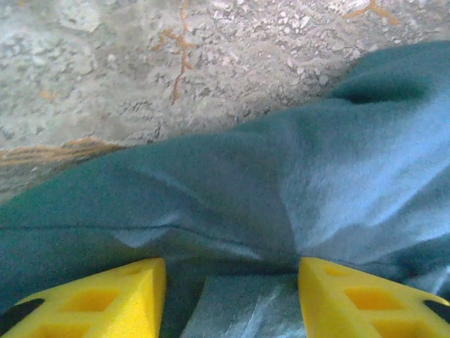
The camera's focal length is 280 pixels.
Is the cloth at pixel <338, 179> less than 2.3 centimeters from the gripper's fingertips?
No.

